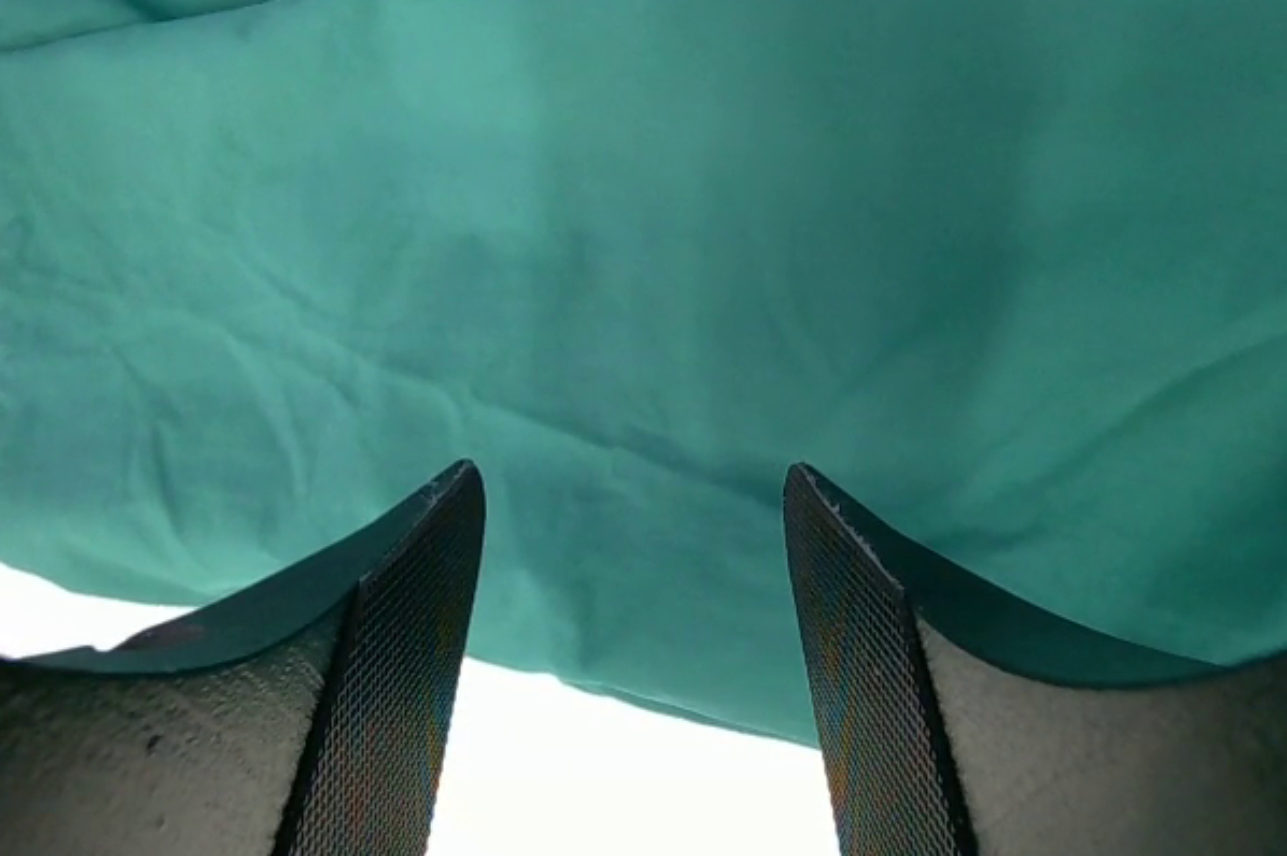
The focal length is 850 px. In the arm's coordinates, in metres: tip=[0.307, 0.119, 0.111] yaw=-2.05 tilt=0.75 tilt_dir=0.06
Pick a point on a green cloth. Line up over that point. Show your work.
Green cloth: at (915, 188)
Where the gripper would land: (765, 385)
Offset right in the image ≈ 0.032 m
Offset up in the image ≈ 0.051 m
Image right, in the arm's axes = (cos(yaw), sin(yaw)) = (cos(-2.05), sin(-2.05)) = (-0.461, -0.887)
Image up, in the arm's axes = (-sin(yaw), cos(yaw)) = (0.887, -0.461)
Move = offset right * image right + offset up * image up = 0.032 * (-0.461, -0.887) + 0.051 * (0.887, -0.461) = (0.030, -0.052) m
Target = tip + move = (0.307, 0.119) + (0.030, -0.052) = (0.337, 0.067) m
Length of the move = sqrt(0.030^2 + (-0.052)^2) = 0.060 m
Already lined up (within 0.02 m)? 0.060 >= 0.02, so no
